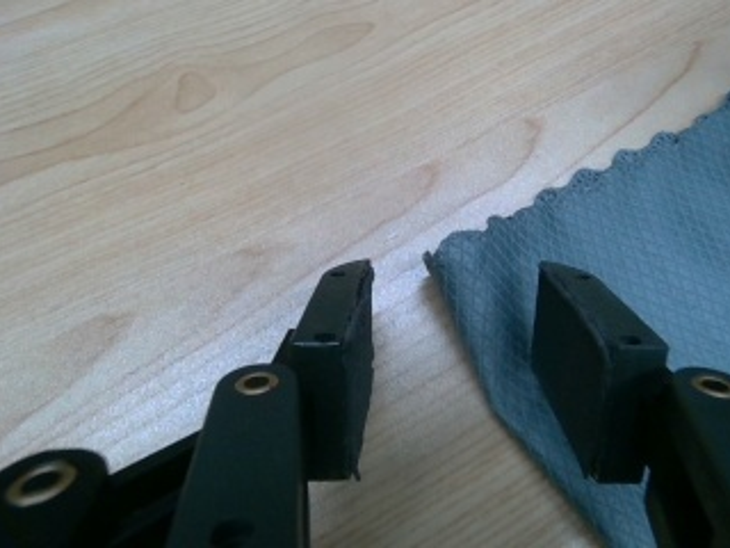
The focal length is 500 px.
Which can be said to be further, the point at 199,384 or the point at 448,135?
the point at 448,135

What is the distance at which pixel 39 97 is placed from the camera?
147mm

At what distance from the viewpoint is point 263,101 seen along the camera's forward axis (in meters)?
0.143

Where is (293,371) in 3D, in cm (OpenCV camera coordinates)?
(-1.0, 1.4, 7.1)

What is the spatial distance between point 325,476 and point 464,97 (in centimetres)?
11.0

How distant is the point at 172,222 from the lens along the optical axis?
0.127 m

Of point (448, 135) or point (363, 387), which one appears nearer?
point (363, 387)

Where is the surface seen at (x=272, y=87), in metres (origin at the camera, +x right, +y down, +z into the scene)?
(-0.026, -0.054, 0.145)

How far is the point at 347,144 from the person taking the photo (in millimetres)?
135

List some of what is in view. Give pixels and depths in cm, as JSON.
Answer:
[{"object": "cloth", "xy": [719, 263], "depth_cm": 11.4}]

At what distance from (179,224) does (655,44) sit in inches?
5.93

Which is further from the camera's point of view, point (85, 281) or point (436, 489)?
point (85, 281)

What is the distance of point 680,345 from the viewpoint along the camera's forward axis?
0.319ft

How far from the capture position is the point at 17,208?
0.431 ft

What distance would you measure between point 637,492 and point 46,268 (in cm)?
13.5

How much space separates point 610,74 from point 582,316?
10.4 cm

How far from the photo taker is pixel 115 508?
0.061 m

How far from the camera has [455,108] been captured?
0.455 feet
